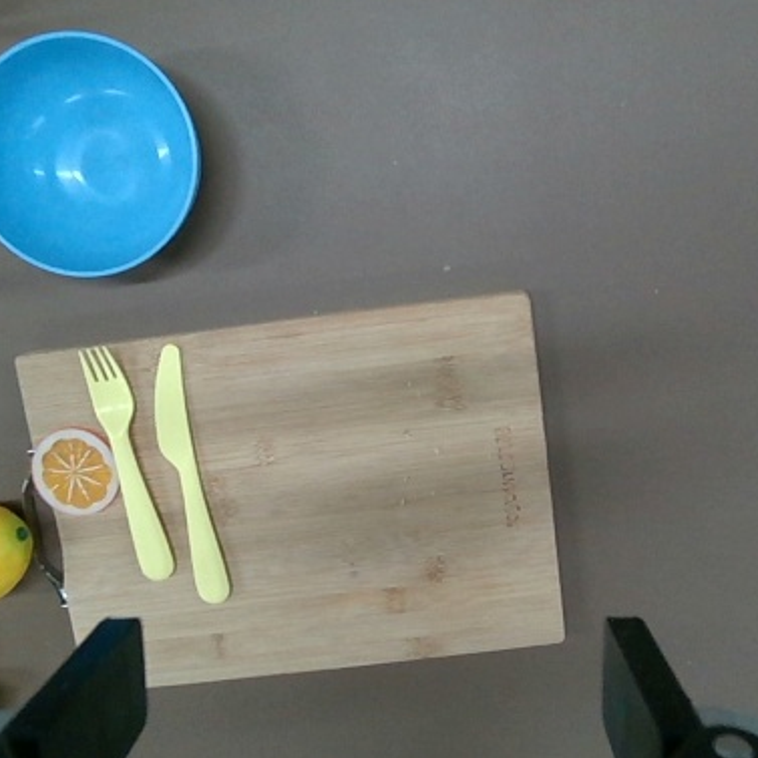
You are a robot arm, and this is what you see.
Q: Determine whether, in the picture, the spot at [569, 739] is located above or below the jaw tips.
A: In the picture, the spot at [569, 739] is below the jaw tips.
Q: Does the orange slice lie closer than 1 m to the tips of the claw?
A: Yes.
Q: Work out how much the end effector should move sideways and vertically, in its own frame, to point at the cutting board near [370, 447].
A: Go 0.025 m left and 0.036 m down.
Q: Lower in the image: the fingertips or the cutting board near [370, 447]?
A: In the image, the fingertips appear lower than the cutting board near [370, 447].
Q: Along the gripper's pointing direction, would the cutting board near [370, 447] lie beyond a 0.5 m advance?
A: No.
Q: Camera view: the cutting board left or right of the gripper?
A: Easy: left.
